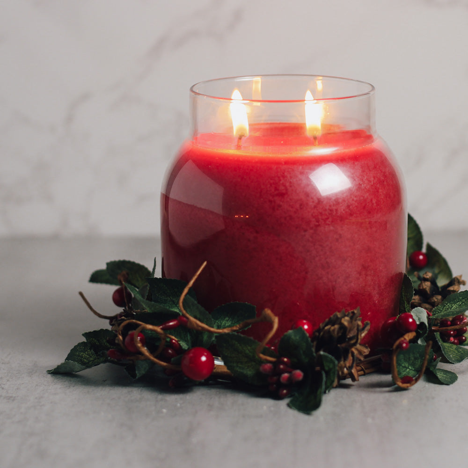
- Depth estimate for the green leaf at x=242, y=357, please. (Unit: cm)
- The photo places the green leaf at x=242, y=357 at a depth of 53.8 centimeters.
- Please tell me the depth of the pine cone at x=342, y=341 as seen from the camera. (Unit: cm)
- The pine cone at x=342, y=341 has a depth from the camera of 54.1 centimeters.
- How far does the camera sit from the candle at x=288, y=207, in cm?
- The distance from the camera to the candle at x=288, y=207 is 55.0 centimeters.
